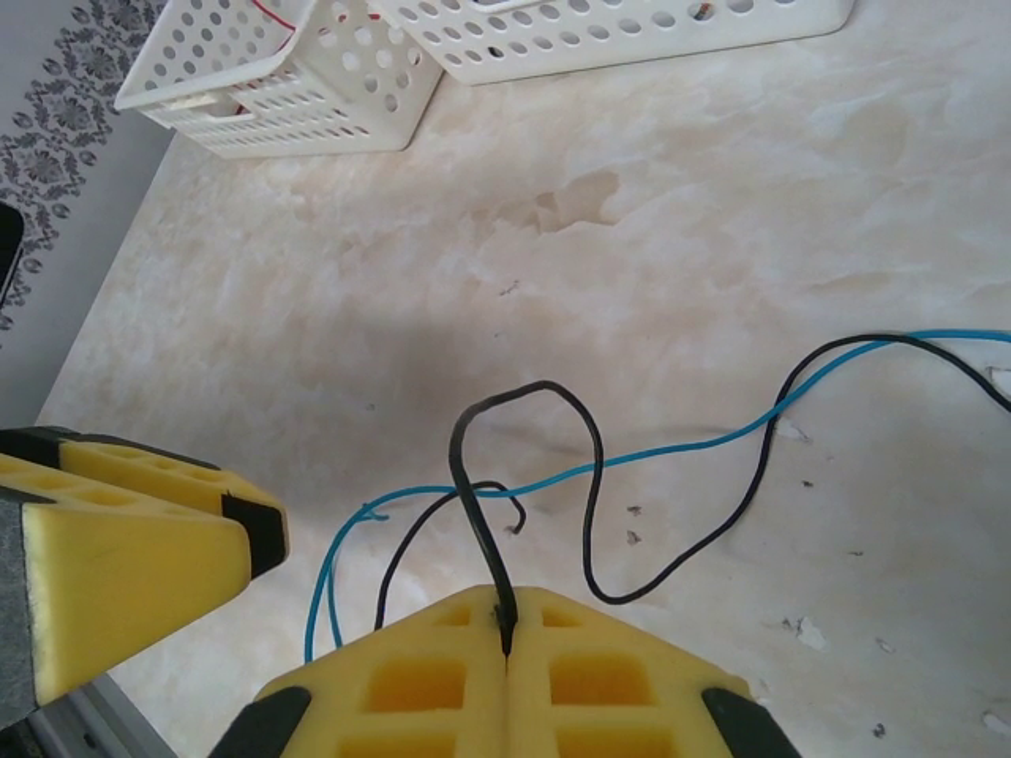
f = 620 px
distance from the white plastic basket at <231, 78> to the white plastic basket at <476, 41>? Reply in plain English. Measured point to point, the white plastic basket at <231, 78> and the white plastic basket at <476, 41> are 12.6 centimeters apart.
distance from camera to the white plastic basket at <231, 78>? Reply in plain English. The distance between the lens and the white plastic basket at <231, 78> is 30.7 centimeters.
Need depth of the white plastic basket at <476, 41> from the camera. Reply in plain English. From the lens, the white plastic basket at <476, 41> is about 28.2 centimeters away.
